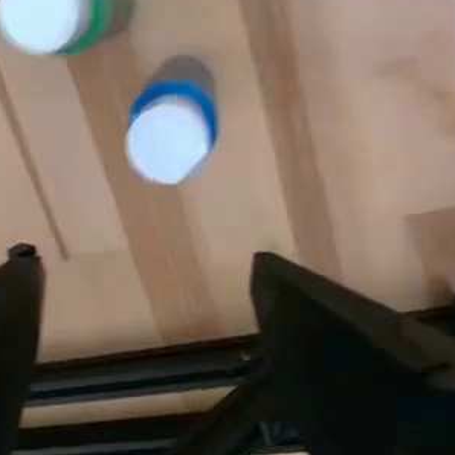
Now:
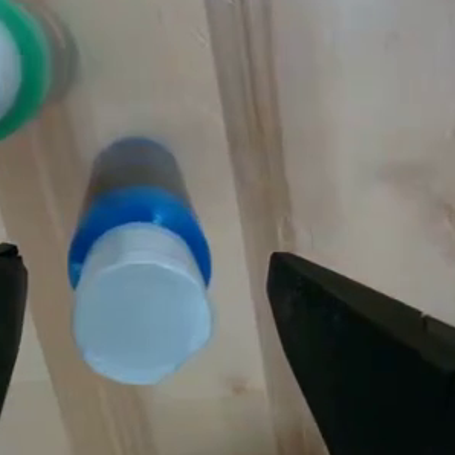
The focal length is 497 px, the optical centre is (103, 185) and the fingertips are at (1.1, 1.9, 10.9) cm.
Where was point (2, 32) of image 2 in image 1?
out of view
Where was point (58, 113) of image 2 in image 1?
[125, 42]
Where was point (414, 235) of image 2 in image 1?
[409, 116]
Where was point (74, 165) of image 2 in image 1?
[136, 79]
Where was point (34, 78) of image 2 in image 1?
[99, 13]
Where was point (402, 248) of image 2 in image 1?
[400, 127]
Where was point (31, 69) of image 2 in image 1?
[98, 8]
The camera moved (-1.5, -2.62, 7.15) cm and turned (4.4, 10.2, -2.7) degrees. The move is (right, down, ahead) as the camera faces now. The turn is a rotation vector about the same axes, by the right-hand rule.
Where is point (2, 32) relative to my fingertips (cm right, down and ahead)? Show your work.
In image 1: out of view, so can't triangulate
Depth: about 9.2 cm
Right of the camera = (x - centre x) * depth / focal length = (2 - 103) * 9.2 / 497 = -1.9 cm
Down from the camera = (y - centre y) * depth / focal length = (32 - 185) * 9.2 / 497 = -2.8 cm
Offset = (right, down, depth) - fingertips = (-1.9, -2.8, 9.2) - (1.1, 1.9, 10.9) = (-3.0, -4.7, -1.7) cm
Between the fingers? no
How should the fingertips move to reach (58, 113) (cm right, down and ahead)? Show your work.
In image 1: (125, 42)
Lens distortion: small
Without the rotation = (125, 42) rotated by (-4.4, -10.2, 2.7) degrees = (42, 81)
Shift in y = 81 - 113 = -32 px
Pixels from centre = 81 - 185 = -104 px
Depth = (focal length * move down - pixels from centre * move ahead) / shift = (497 * (-2.62) - (-104) * 7.15) / (-32) = (-1302.14 - (-743.6)) / (-32) = -558.54 / (-32) = 17.5 cm
Right of the camera = (x - centre x) * depth / focal length = (58 - 103) * 17.5 / 497 = -1.6 cm
Down from the camera = (y - centre y) * depth / focal length = (113 - 185) * 17.5 / 497 = -2.5 cm
Offset = (right, down, depth) - fingertips = (-1.6, -2.5, 17.5) - (1.1, 1.9, 10.9) = (-2.7, -4.4, 6.6) cm
Between the fingers? no
